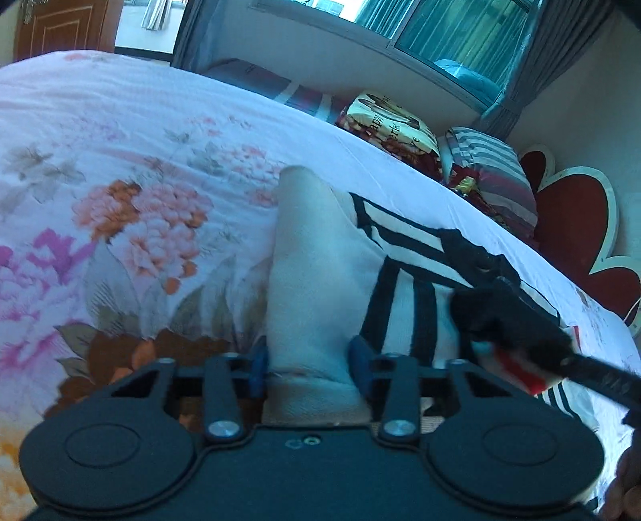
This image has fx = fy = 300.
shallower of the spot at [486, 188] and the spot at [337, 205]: The spot at [337, 205]
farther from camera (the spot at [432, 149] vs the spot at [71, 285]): The spot at [432, 149]
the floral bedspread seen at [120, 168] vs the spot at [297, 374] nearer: The spot at [297, 374]
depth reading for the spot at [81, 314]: 0.125 m
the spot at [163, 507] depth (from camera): 0.035 m
